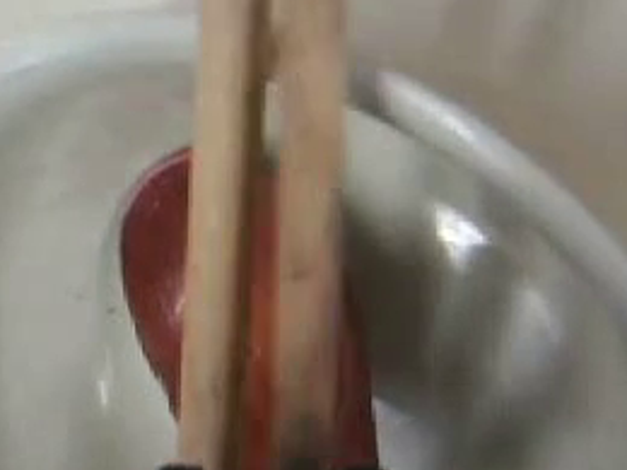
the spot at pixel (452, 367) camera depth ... 18.2 cm
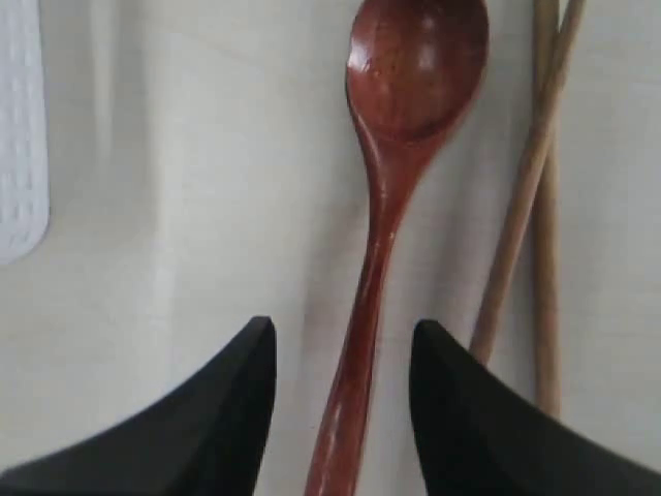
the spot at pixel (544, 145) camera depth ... 15.8 cm
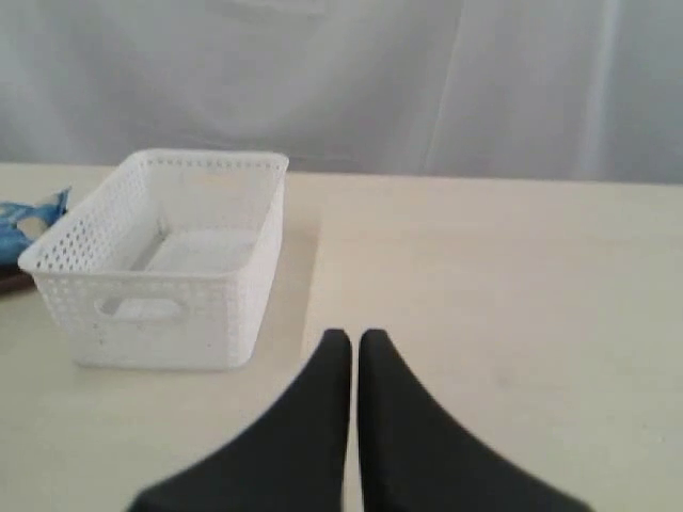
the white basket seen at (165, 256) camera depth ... 50.2 cm
